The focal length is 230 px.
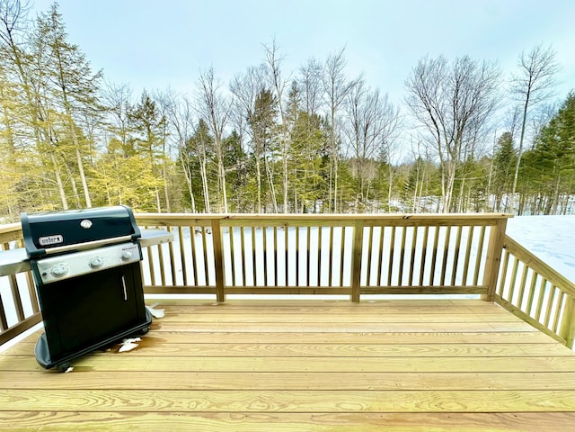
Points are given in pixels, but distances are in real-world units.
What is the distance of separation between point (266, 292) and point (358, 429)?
1.35 meters

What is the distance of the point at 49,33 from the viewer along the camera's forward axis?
6832mm

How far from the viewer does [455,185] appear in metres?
12.5

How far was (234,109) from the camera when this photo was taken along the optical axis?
9.68 m

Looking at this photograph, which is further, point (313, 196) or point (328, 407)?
point (313, 196)

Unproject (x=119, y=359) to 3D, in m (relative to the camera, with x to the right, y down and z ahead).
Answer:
(-1.08, 0.92, 1.50)

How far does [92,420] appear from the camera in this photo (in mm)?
1099

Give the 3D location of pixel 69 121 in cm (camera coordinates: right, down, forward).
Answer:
(-701, -302, 751)

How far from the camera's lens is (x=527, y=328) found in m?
1.83

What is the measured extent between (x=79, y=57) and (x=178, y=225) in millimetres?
9251

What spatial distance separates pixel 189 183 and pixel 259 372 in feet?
36.1

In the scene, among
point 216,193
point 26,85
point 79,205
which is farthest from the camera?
point 216,193

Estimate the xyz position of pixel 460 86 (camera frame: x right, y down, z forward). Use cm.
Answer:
(689, -513, 930)

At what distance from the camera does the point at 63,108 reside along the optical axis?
24.2 ft

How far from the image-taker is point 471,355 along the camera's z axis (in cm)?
155

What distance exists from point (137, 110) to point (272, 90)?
574cm

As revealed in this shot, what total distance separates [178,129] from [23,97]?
4.56 meters

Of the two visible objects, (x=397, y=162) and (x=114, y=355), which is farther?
(x=397, y=162)

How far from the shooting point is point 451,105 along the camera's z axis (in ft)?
31.7

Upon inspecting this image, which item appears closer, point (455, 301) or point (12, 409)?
point (12, 409)

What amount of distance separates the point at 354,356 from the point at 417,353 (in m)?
0.43

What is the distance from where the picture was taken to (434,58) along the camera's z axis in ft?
29.2

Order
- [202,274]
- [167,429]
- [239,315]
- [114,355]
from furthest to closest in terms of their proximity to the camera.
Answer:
[202,274], [239,315], [114,355], [167,429]
